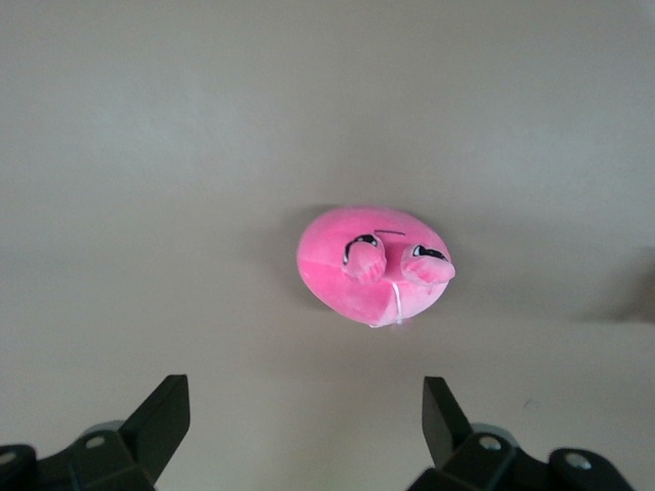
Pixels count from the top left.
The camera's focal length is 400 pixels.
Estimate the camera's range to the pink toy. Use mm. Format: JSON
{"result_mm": 387}
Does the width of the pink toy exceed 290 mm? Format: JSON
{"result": false}
